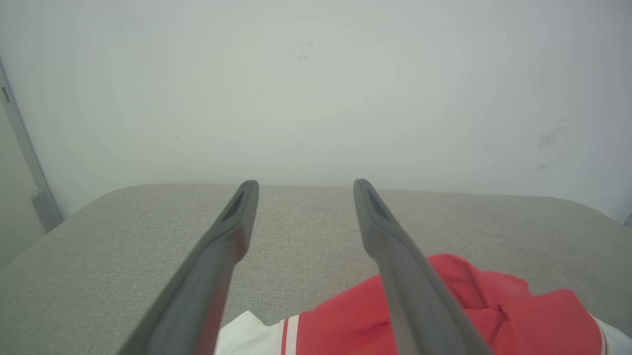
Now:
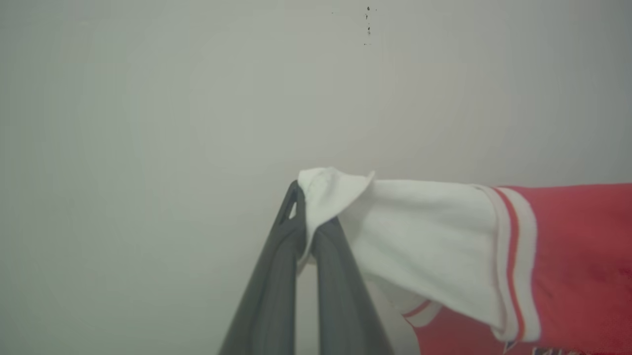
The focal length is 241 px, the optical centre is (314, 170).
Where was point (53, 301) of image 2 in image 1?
[87, 122]
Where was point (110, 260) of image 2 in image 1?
[138, 88]
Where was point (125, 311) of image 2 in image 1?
[144, 134]
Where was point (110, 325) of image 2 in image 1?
[131, 145]
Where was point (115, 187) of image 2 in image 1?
[147, 28]
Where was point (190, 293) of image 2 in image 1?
[194, 122]
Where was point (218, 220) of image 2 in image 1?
[220, 65]
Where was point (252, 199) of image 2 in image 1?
[246, 51]
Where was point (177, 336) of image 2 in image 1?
[181, 158]
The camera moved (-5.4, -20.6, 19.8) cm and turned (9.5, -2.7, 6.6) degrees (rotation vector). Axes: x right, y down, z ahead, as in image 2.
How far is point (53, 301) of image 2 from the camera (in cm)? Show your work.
Match in image 1: (87, 122)
Lens distortion: too large to triangulate
Depth ≈ 42.0 cm
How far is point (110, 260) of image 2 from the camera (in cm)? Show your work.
Match in image 1: (138, 88)
Lens distortion: too large to triangulate
Depth ≈ 40.2 cm
